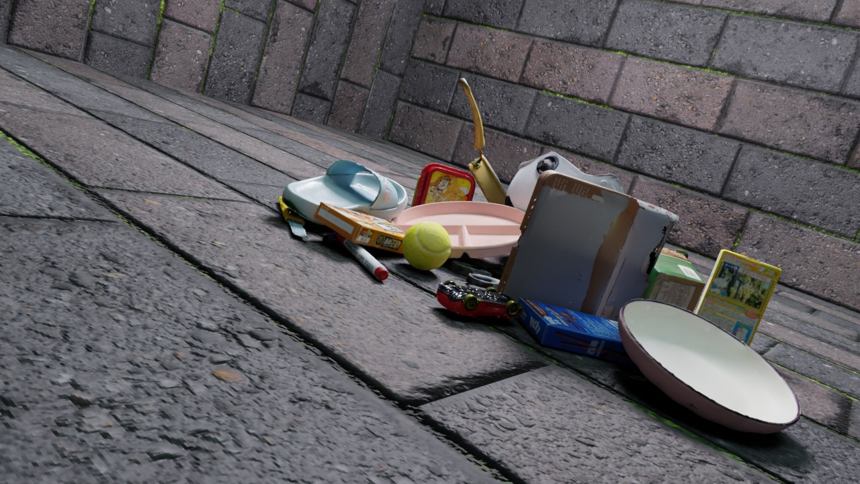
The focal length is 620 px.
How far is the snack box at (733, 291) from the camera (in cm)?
95.0
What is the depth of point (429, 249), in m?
0.78
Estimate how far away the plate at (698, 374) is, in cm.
63.9
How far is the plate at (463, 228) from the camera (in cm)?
97.1
